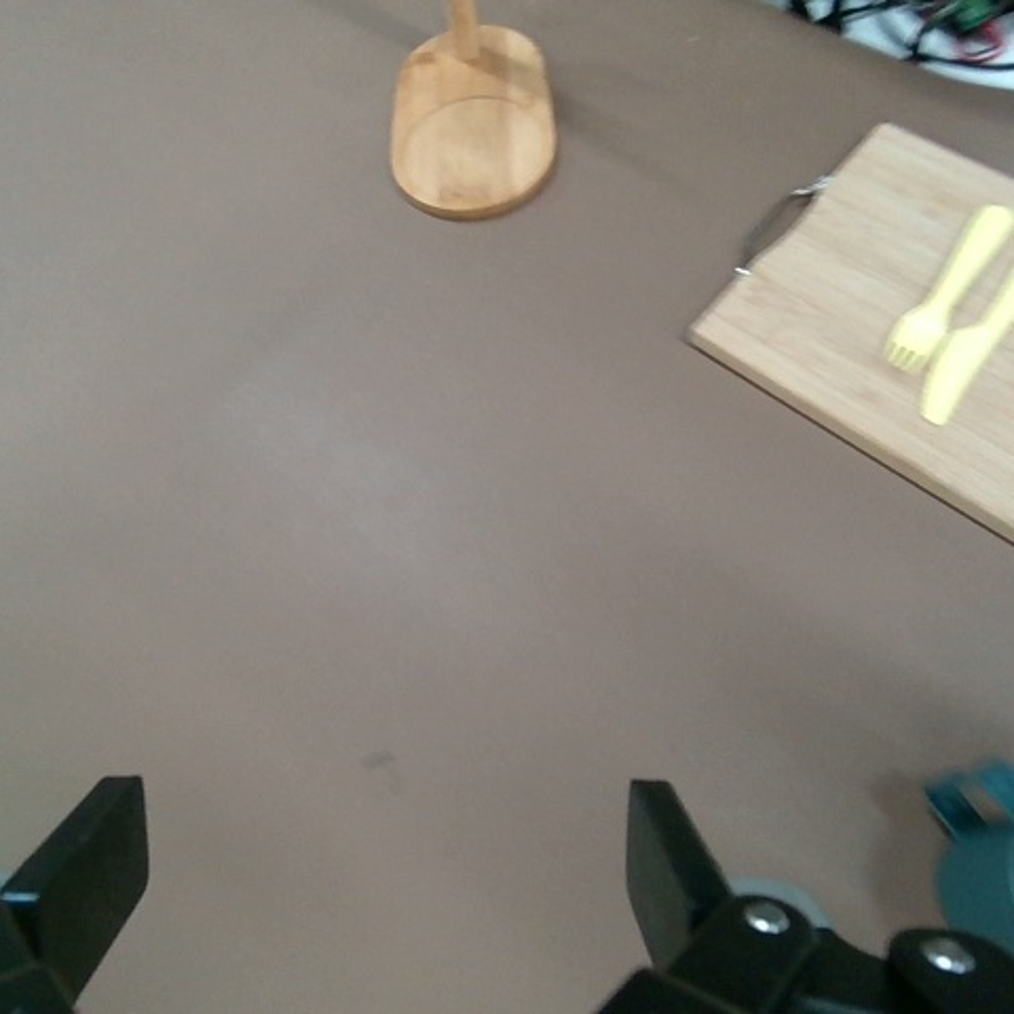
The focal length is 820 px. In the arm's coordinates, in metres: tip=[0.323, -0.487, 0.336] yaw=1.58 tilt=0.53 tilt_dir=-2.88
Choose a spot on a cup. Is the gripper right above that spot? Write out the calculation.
Cup: at (996, 854)
Where the gripper would land: (510, 860)
Gap right in the picture ≈ 0.236 m
Gap up in the picture ≈ -0.005 m
Picture right, in the arm's axes = (cos(yaw), sin(yaw)) = (cos(1.58), sin(1.58)) = (-0.009, 1.000)
Picture up, in the arm's axes = (-sin(yaw), cos(yaw)) = (-1.000, -0.009)
Move = gap right · picture right + gap up · picture up = 0.236 · (-0.009, 1.000) + (-0.005) · (-1.000, -0.009) = (0.003, 0.236) m
New position = tip + move = (0.323, -0.487) + (0.003, 0.236) = (0.326, -0.251) m
Length of the move = √(0.003² + 0.236²) = 0.236 m
Lined up (within 0.02 m)? 0.236 ≥ 0.02, so no
